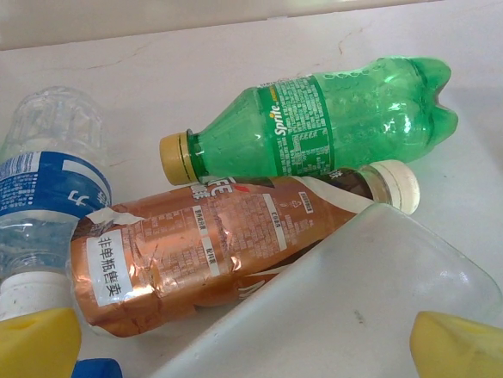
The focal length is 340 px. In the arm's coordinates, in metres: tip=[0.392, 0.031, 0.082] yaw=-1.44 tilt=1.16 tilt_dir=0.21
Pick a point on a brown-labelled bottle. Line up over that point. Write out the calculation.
Brown-labelled bottle: at (208, 245)
Where the gripper would land: (253, 344)
Offset right in the image ≈ -0.018 m
Offset up in the image ≈ 0.041 m
Image right, in the arm's axes = (cos(yaw), sin(yaw)) = (cos(-1.44), sin(-1.44)) = (0.130, -0.991)
Image up, in the arm's axes = (-sin(yaw), cos(yaw)) = (0.991, 0.130)
Move = offset right × image right + offset up × image up = -0.018 × (0.130, -0.991) + 0.041 × (0.991, 0.130) = (0.038, 0.023) m
Target = tip + move = (0.392, 0.031) + (0.038, 0.023) = (0.430, 0.054) m
Distance to move = √(0.038² + 0.023²) = 0.044 m
Lined up to begin with (within 0.02 m)? 0.044 ≥ 0.02, so no
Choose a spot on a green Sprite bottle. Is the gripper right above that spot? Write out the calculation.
Green Sprite bottle: at (328, 116)
Where the gripper would land: (253, 344)
Offset right in the image ≈ 0.039 m
Offset up in the image ≈ 0.108 m
Image right, in the arm's axes = (cos(yaw), sin(yaw)) = (cos(-1.44), sin(-1.44)) = (0.130, -0.991)
Image up, in the arm's axes = (-sin(yaw), cos(yaw)) = (0.991, 0.130)
Move = offset right × image right + offset up × image up = 0.039 × (0.130, -0.991) + 0.108 × (0.991, 0.130) = (0.112, -0.025) m
Target = tip + move = (0.392, 0.031) + (0.112, -0.025) = (0.504, 0.006) m
Distance to move = √(0.112² + (-0.025)²) = 0.115 m
Lined up (within 0.02 m)? 0.115 ≥ 0.02, so no
